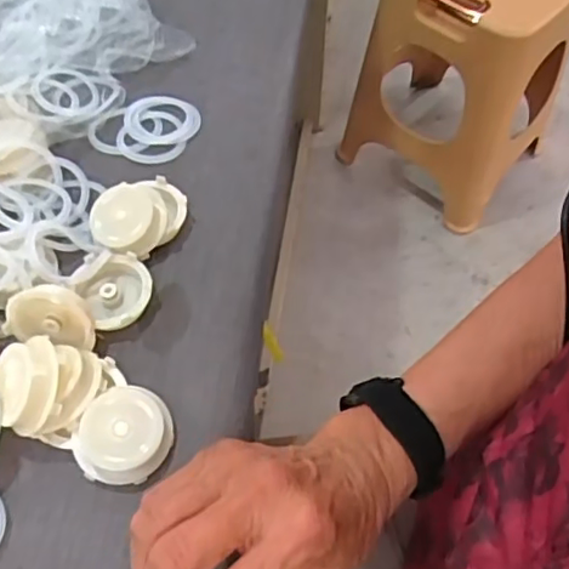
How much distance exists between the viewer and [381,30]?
116.5cm

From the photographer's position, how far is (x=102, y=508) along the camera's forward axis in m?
0.413

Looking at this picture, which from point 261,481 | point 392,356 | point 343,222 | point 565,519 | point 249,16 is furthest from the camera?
point 343,222

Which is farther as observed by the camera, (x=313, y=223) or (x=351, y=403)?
(x=313, y=223)

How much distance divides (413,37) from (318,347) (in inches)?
22.53

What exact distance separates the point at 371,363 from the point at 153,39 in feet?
2.553

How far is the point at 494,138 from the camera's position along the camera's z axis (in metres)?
1.232

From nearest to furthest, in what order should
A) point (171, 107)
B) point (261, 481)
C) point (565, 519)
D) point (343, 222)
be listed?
point (565, 519) < point (261, 481) < point (171, 107) < point (343, 222)

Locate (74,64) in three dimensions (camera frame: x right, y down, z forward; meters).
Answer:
(-0.183, -0.192, 0.594)

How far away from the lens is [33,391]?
1.347ft

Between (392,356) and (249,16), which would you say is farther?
(392,356)

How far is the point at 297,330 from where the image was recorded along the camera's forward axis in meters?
1.229

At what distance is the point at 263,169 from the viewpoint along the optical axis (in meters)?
0.562

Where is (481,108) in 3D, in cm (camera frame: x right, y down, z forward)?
(34.3, -30.7, 115.0)

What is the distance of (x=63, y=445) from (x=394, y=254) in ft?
3.452

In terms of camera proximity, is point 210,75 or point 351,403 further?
point 210,75

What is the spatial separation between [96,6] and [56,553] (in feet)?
1.517

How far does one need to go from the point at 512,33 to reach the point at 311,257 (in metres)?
0.546

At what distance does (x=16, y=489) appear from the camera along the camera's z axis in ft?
1.374

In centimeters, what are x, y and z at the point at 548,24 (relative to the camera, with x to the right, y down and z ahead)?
(43.3, -42.5, 106.5)

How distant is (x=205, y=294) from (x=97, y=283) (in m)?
0.077

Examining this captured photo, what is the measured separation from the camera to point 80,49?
61.8 cm

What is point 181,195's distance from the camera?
52.2cm
